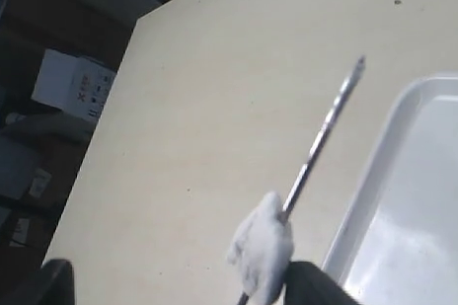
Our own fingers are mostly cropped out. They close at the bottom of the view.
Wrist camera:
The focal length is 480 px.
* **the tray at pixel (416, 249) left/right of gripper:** Right.
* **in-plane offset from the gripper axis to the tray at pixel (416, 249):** Right: 16.1 centimetres, down: 9.8 centimetres.
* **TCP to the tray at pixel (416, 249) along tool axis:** 18.9 centimetres.
